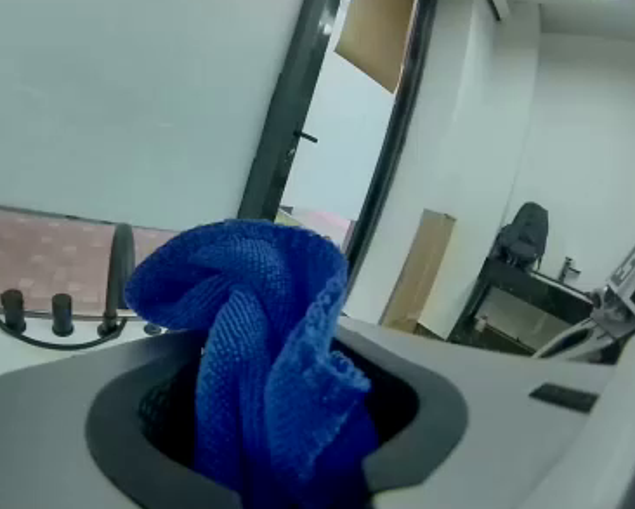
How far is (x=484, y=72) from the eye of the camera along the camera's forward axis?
4.872ft

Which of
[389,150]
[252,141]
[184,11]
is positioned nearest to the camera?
[184,11]

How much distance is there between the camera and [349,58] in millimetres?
1050

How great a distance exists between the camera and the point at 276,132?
3.147ft

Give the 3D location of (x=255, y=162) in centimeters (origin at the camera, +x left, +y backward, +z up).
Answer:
(25.0, -100.9, 37.7)

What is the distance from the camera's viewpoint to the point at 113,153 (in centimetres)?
64.5

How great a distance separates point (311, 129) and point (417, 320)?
5.549 ft

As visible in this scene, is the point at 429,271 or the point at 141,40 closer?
the point at 141,40

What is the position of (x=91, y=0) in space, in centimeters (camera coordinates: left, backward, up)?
(65.2, -35.7, 72.6)

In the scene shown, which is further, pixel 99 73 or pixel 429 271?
pixel 429 271

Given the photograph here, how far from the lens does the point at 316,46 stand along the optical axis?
880 mm

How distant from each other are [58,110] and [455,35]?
2.076 metres

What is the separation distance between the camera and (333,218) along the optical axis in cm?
146.2

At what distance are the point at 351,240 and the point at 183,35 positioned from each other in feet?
4.546

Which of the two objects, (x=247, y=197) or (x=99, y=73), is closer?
(x=99, y=73)

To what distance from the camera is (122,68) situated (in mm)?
534

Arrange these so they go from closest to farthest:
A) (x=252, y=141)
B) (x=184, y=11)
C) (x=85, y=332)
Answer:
(x=85, y=332) < (x=184, y=11) < (x=252, y=141)

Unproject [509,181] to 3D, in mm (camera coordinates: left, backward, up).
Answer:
(-1374, -1652, 447)

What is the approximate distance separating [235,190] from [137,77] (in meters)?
0.565

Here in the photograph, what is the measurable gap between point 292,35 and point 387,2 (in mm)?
725

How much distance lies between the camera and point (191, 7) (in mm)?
560

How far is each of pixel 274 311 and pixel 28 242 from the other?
108.2 centimetres

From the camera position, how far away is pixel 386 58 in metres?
1.199
